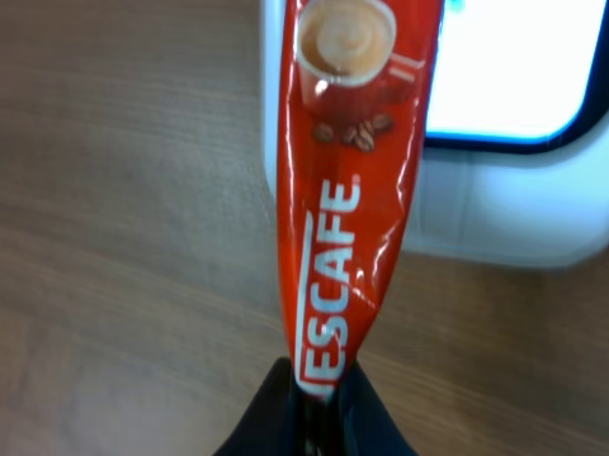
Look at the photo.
Operator: Find the real distance, not the image one, between pixel column 348, row 336 and pixel column 18, row 34. Give it in inches.
Robot: 10 inches
Operator: Pick the farther one: pixel column 103, row 129 or pixel column 520, row 312.
Robot: pixel column 103, row 129
Operator: How far is pixel column 217, row 119 from me, looking through this camera? Give it in inches.
Robot: 7 inches
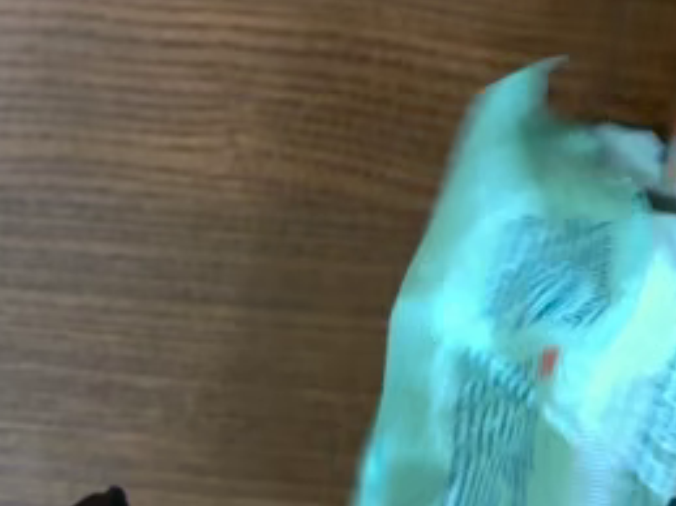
Operator: Find the real distance, not the image one, between pixel column 296, row 149 and pixel column 215, row 249. Give it in inches.
Robot: 1 inch
Operator: Pick the farther one: pixel column 585, row 462 or pixel column 351, row 306.
Robot: pixel column 351, row 306
Operator: How far is pixel column 666, row 53 from me, looking through this camera? Give it in inches.
Robot: 7 inches
